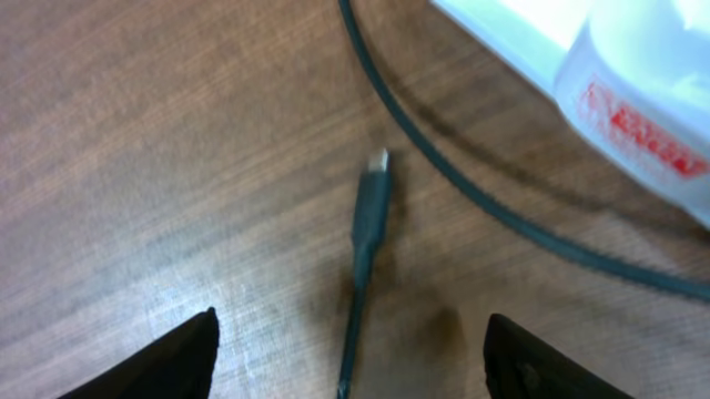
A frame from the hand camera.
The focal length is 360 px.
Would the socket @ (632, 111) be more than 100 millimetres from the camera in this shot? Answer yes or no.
no
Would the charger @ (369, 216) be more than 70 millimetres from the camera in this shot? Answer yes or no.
yes
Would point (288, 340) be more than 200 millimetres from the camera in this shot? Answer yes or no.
no
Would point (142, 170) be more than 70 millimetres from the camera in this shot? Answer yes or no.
yes
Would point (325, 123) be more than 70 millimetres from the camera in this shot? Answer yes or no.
yes
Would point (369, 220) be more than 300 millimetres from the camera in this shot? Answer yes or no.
no
